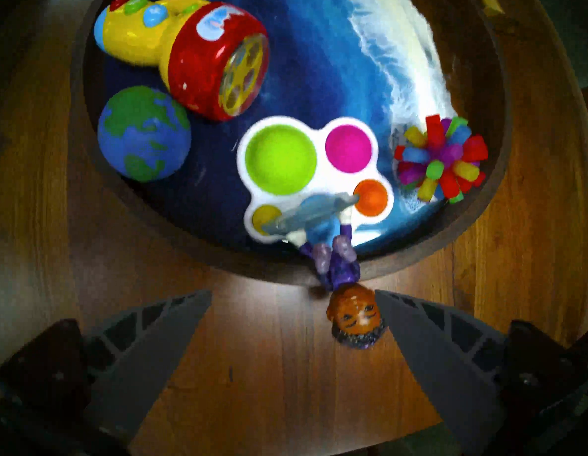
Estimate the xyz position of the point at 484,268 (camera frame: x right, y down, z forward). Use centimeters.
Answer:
(22.5, 4.8, 25.7)

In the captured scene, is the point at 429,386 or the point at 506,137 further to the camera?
the point at 506,137

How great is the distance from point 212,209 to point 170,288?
0.270ft

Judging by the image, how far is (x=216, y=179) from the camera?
0.20 metres

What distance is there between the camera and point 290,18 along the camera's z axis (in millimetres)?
203

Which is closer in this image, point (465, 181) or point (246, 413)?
point (465, 181)

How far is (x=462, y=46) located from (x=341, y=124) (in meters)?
0.20

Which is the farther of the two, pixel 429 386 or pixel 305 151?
pixel 305 151

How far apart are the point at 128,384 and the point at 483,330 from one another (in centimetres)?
10.5

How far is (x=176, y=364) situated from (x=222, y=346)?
14.7cm

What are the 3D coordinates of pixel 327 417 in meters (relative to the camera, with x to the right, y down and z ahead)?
(0.036, 0.203, 0.234)

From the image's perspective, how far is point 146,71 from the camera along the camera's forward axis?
18.8 centimetres

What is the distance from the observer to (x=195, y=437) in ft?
0.70

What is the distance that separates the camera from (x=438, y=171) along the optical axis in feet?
0.54

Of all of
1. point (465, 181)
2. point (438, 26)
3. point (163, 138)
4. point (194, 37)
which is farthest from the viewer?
point (438, 26)

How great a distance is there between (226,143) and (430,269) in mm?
237

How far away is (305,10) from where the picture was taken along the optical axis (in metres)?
0.20

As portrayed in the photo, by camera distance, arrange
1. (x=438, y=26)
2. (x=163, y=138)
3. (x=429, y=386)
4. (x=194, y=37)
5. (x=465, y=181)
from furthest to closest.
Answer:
1. (x=438, y=26)
2. (x=465, y=181)
3. (x=163, y=138)
4. (x=194, y=37)
5. (x=429, y=386)

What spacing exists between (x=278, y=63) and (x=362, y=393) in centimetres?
33.9

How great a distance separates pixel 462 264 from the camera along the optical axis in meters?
0.25

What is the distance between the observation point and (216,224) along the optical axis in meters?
0.20

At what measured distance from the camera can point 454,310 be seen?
7.6 centimetres

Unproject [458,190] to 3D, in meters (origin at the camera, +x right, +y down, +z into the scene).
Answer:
(0.124, -0.028, 0.170)
